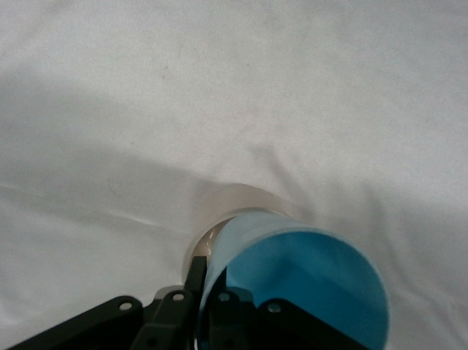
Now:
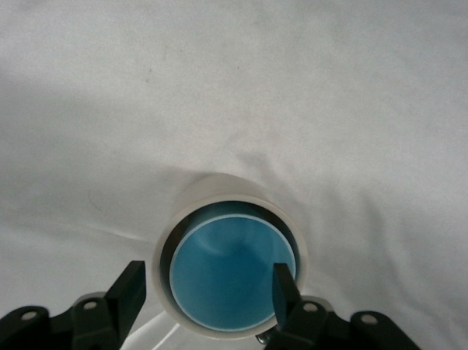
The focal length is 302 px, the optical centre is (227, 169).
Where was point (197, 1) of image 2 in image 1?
[209, 2]
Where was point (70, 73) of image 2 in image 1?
[92, 70]
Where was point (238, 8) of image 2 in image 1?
[248, 8]
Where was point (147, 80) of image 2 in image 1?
[163, 76]
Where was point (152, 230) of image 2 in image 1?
[167, 217]
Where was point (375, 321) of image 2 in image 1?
on the gripper
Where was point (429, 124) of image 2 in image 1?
[429, 118]
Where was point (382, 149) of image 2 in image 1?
[383, 141]
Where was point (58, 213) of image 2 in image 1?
[81, 200]
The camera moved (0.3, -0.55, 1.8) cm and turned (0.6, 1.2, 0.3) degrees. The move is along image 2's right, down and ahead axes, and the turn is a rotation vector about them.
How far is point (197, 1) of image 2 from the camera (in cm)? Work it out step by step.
In image 1: (209, 2)
Lens distortion: small
Corrected for the turn = (209, 2) rotated by (-0.6, -1.2, -0.3) degrees = (202, 6)
Disparity in x = 202 − 197 = 5 px, too small to triangulate
Depth by eye ≈ 22.9 cm
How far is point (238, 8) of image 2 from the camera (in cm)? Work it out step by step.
In image 1: (248, 8)
Lens distortion: small
Corrected for the turn = (248, 8) rotated by (-0.6, -1.2, -0.3) degrees = (241, 12)
Disparity in y = 12 − 8 = 4 px, too small to triangulate
Depth by eye ≈ 23.3 cm
